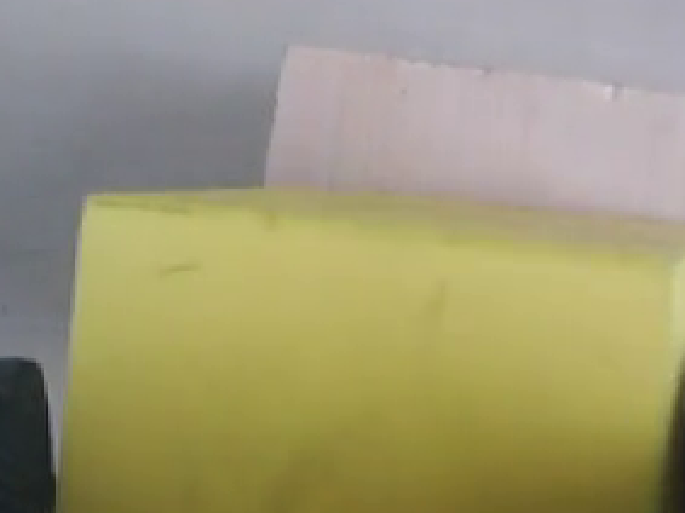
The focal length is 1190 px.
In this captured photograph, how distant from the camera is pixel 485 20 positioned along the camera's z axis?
253mm

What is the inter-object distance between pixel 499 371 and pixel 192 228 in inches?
1.19

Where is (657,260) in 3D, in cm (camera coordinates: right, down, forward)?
(2.6, 0.0, 10.0)

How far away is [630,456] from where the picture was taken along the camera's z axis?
0.10 meters

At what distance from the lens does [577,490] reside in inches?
3.98

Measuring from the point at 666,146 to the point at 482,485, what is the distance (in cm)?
7.5

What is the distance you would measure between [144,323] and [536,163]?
0.08 m

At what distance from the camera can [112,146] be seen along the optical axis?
299mm

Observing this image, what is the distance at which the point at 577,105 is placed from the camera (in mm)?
167

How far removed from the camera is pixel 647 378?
0.10 metres

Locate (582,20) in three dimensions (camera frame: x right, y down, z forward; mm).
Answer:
(50, -49, 244)

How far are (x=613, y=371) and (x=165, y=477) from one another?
41 millimetres

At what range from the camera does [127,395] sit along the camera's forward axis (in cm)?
11.2

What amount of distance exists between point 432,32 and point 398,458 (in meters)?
0.17

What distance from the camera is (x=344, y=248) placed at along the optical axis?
0.10 meters

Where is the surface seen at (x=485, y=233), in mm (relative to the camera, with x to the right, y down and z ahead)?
(13, -2, 108)

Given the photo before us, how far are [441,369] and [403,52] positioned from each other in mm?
168

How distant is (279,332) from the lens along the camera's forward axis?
10.7 cm
